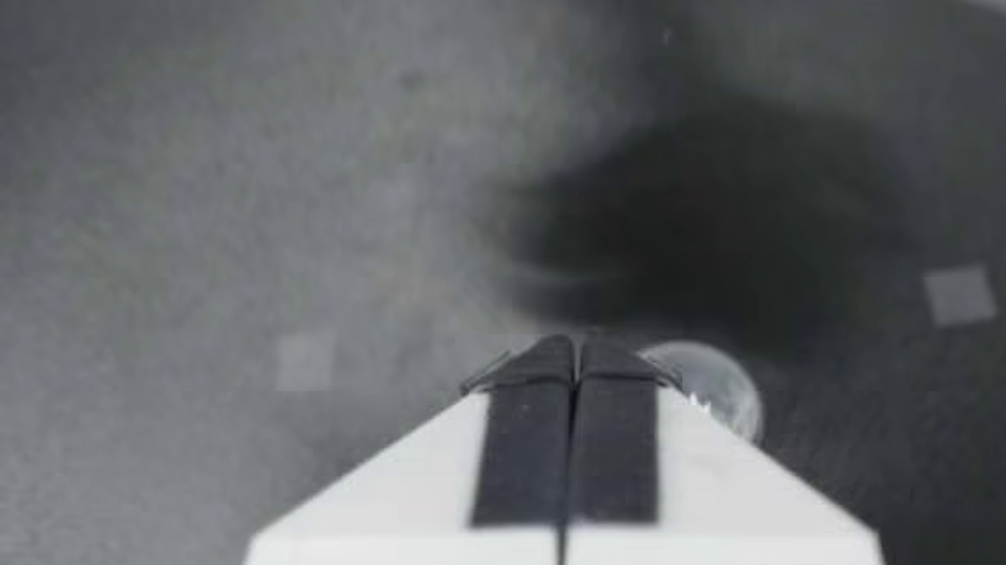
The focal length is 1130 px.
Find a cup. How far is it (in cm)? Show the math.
Location: (715, 391)
Endpoints: (666, 341), (764, 419)
Size in the image = sqrt((764 - 666)^2 + (419 - 341)^2) = 125 px
True size: about 4.0 cm
Distance from the camera = focal length * true size / size in the image = 1130 * 4.0 / 125 = 36.2 cm
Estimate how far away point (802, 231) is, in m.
0.38
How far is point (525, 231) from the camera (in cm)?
39.3
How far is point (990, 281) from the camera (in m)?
0.37
